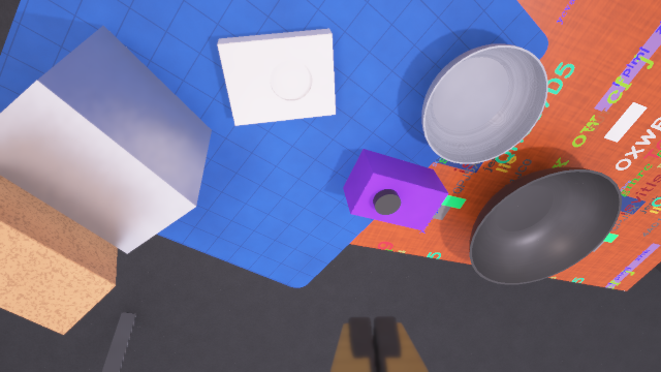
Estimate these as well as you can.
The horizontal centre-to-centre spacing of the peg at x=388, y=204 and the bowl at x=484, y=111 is 13 centimeters.
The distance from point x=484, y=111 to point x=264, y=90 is 23 centimeters.
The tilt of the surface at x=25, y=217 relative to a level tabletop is 69 degrees.
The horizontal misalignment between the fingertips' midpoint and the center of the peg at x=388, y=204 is 17 centimeters.
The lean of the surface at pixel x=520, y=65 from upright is 38 degrees.
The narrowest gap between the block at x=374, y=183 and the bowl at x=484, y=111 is 3 centimeters.
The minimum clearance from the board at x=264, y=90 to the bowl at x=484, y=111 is 8 centimeters.
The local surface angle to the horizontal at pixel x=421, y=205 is 0 degrees.
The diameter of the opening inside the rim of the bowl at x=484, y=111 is 12 centimeters.
